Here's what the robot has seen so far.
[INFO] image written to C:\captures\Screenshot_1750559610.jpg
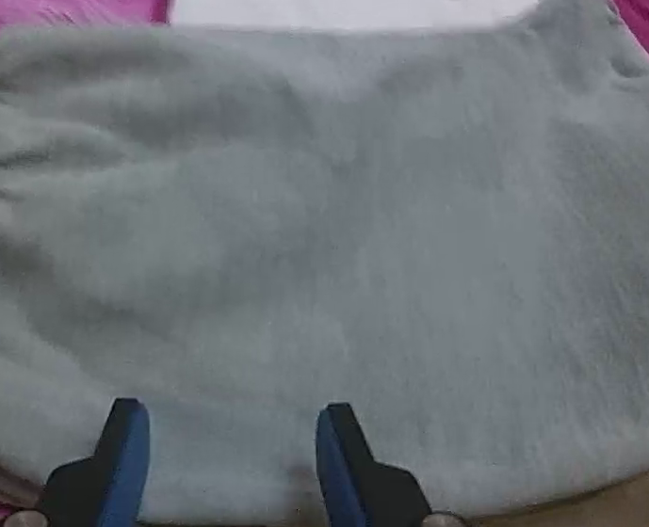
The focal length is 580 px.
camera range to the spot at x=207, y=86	17.6 centimeters.
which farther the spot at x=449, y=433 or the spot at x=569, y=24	The spot at x=569, y=24.
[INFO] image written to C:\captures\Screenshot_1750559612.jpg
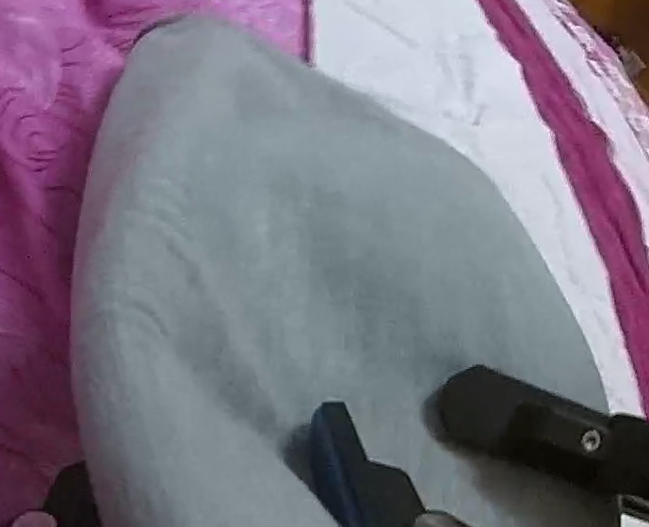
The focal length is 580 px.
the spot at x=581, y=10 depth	221.1 centimeters.
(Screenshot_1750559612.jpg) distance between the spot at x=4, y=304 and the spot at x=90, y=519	8.7 centimeters.
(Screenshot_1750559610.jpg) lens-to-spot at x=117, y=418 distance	10.7 centimeters.
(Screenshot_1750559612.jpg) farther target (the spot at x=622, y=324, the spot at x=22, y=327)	The spot at x=622, y=324.
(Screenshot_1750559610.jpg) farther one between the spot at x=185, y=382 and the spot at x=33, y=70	The spot at x=33, y=70.
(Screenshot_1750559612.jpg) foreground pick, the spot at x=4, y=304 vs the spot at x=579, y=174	The spot at x=4, y=304.
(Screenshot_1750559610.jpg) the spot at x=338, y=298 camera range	15.8 centimeters.
